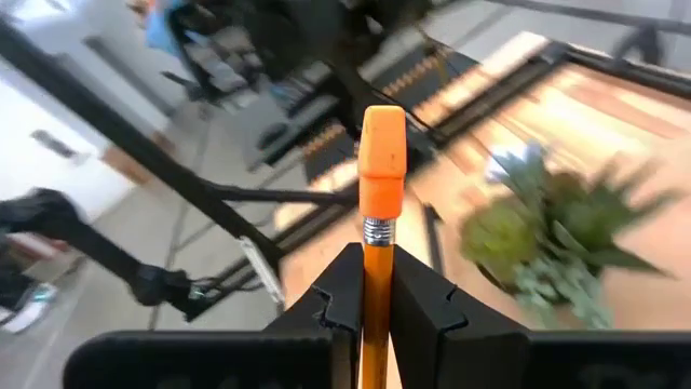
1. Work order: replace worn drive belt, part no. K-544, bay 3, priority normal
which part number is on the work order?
K-544
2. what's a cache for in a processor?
It keeps frequently used data close to the processor so it can be accessed faster than from main memory.
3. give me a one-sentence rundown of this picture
An orange pencil with an orange eraser stands upright between black gripper fingers, with a blurry wooden table, a green succulent-like plant and black framing behind it.
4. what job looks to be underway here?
A pencil is being gripped and held upright.
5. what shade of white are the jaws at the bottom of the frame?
They're black, not white.
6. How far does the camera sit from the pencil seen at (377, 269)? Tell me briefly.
In camera coordinates, the pencil seen at (377, 269) has a depth of 0.3 ft.
